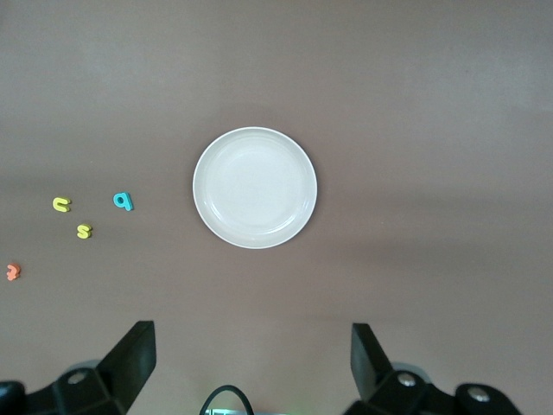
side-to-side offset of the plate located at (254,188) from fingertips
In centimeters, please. Left by 2.5 cm.
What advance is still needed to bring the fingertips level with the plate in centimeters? 39.9 cm.
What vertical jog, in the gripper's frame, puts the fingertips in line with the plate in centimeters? Up by 4.8 cm.
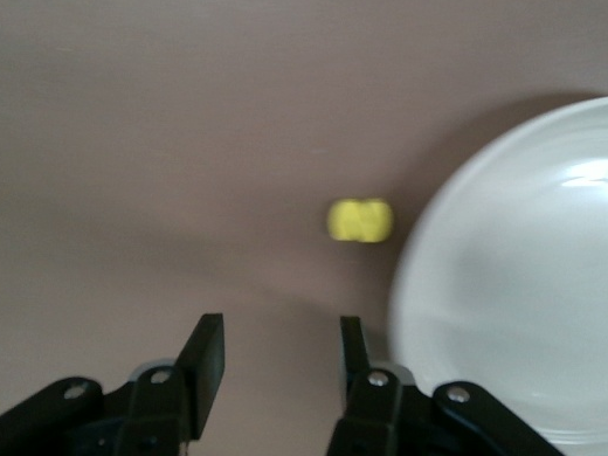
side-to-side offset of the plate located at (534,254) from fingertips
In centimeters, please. Right by 11.8 cm.
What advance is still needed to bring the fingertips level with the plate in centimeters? 5.4 cm.
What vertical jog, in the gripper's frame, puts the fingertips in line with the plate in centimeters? Up by 1.6 cm.
